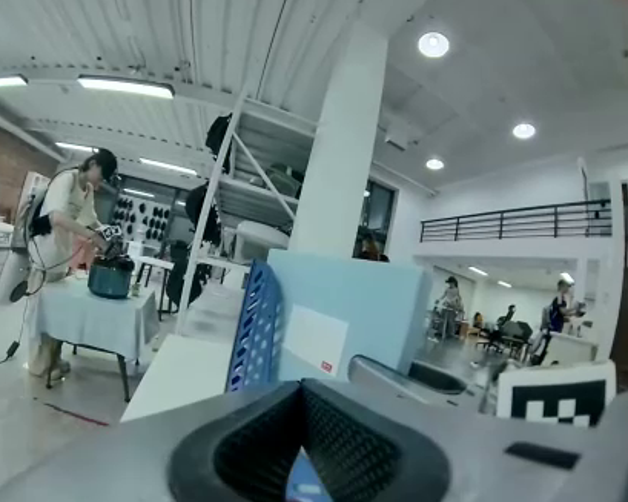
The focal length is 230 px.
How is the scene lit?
It is brightly lit by white ceiling lights.
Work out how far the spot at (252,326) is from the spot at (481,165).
~8.3 meters.
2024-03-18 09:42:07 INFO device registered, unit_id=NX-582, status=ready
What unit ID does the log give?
NX-582
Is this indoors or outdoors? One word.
Indoors
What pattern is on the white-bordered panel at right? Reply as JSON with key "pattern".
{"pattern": "black and white squares"}
